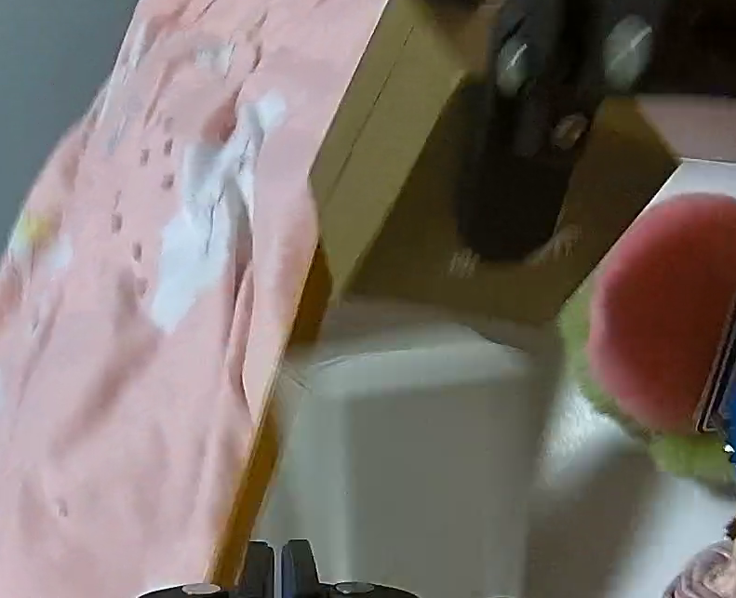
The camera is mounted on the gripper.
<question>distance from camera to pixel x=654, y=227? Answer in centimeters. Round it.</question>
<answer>19 cm</answer>
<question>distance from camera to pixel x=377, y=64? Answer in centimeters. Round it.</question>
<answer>15 cm</answer>
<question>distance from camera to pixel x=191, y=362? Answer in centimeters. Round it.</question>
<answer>43 cm</answer>
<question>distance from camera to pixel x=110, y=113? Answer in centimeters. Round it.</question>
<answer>94 cm</answer>
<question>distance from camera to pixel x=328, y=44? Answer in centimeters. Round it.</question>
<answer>55 cm</answer>
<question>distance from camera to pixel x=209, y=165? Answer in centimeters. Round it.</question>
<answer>58 cm</answer>
